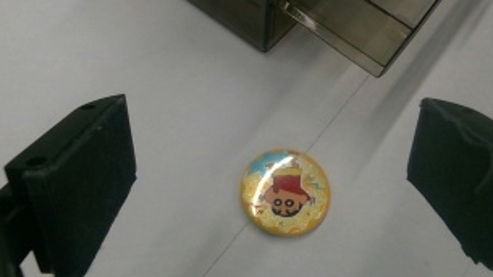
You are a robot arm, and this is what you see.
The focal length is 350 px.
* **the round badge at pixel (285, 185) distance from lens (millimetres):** 171
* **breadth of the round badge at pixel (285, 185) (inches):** 1.7
